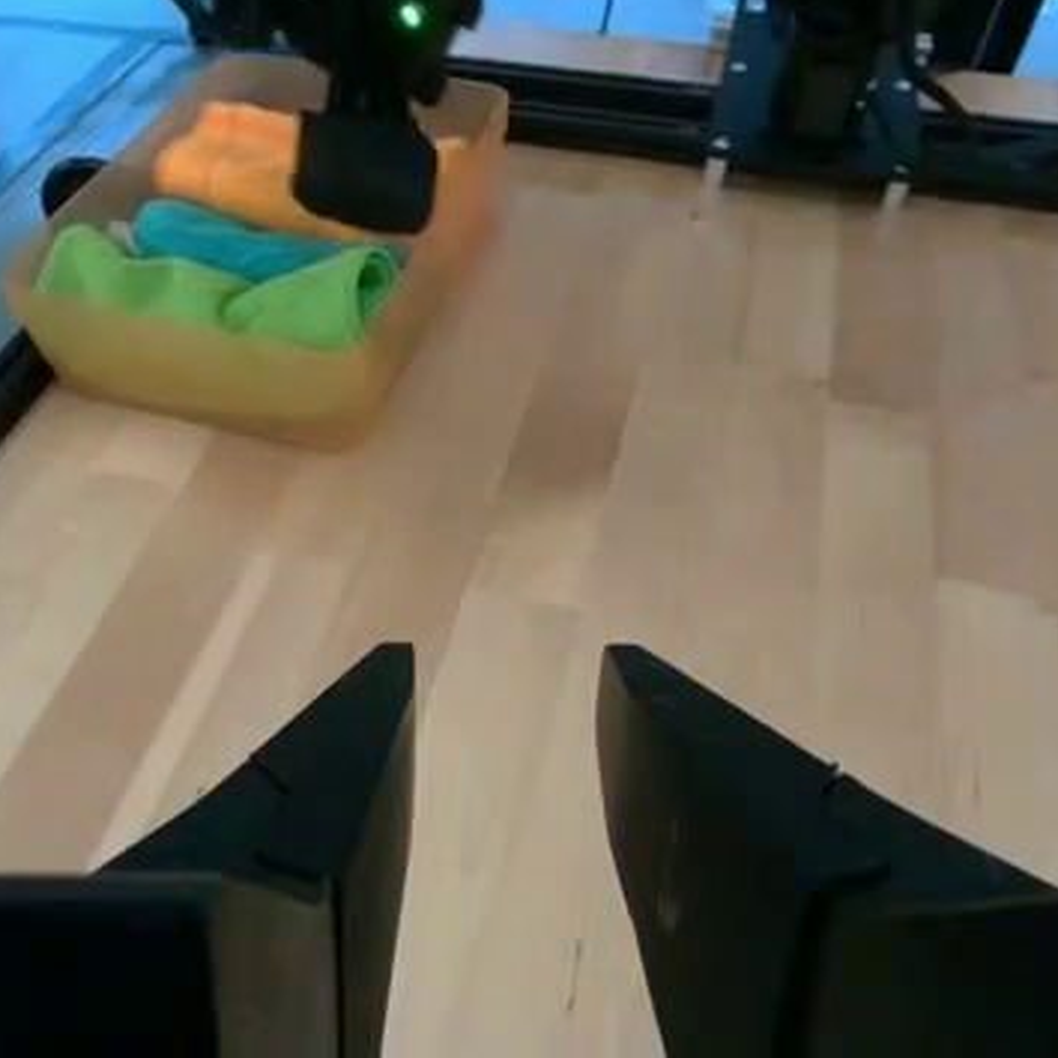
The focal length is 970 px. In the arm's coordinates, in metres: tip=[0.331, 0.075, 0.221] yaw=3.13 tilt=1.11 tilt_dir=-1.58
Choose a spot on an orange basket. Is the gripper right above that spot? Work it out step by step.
Orange basket: at (240, 384)
Where the gripper would land: below the image
Error right in the image ≈ -0.095 m
Error up in the image ≈ 0.292 m
Image right, in the arm's axes = (cos(yaw), sin(yaw)) = (cos(3.13), sin(3.13)) = (-1.000, 0.012)
Image up, in the arm's axes = (-sin(yaw), cos(yaw)) = (-0.012, -1.000)
Move = error right · image right + error up · image up = -0.095 · (-1.000, 0.012) + 0.292 · (-0.012, -1.000) = (0.091, -0.293) m
New position = tip + move = (0.331, 0.075) + (0.091, -0.293) = (0.422, -0.218) m
Distance to move = √(0.091² + (-0.293)²) = 0.307 m
Lined up (within 0.02 m)? 0.307 ≥ 0.02, so no
